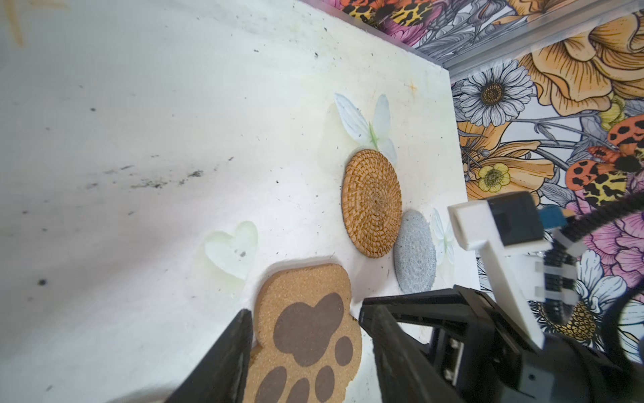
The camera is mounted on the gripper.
How much distance lies between the paw-print coaster at x=306, y=334 and the rattan round at x=371, y=202, point to point? (Unit: cm) Leave out the unit.
=> 13.0
Estimate the distance between the camera and the rattan round at x=371, y=202. (Unit: cm) Leave out the unit.
=> 23.4
What's the distance to the paw-print coaster at x=306, y=334 from the camera position? (Unit: cm) Leave out the unit.
=> 16.2
Which sits further from the lens, the point at x=433, y=121 or the point at x=496, y=262?
=> point at x=433, y=121
How far are the point at x=157, y=221 and the point at x=279, y=155 from each other? (Unit: cm) Leave out the unit.
=> 8.5
So is the point at x=355, y=320 further from the camera than 10 cm, would you say? Write 1 for yes and 0 for no.
=> 1
How far into the scene is the point at x=157, y=221, counting from the camera? (Unit: cm) Leave out the unit.
=> 11.4
